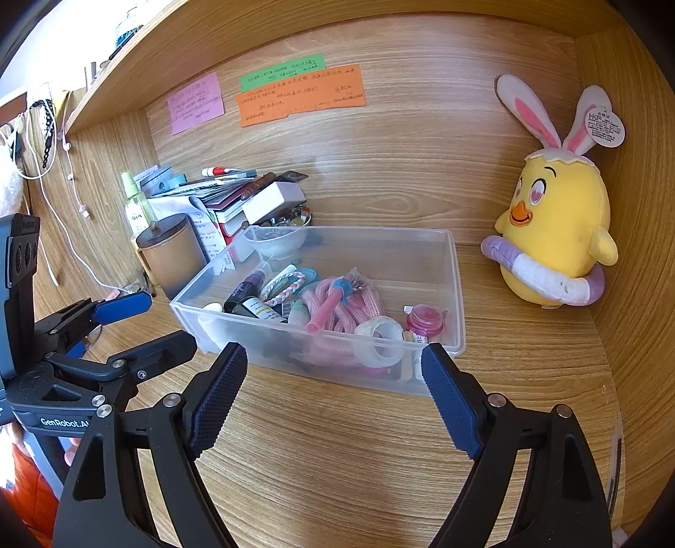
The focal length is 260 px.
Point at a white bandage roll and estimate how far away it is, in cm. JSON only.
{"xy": [373, 356], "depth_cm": 17.2}
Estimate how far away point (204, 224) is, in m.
0.363
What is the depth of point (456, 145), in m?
0.286
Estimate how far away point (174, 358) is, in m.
0.119
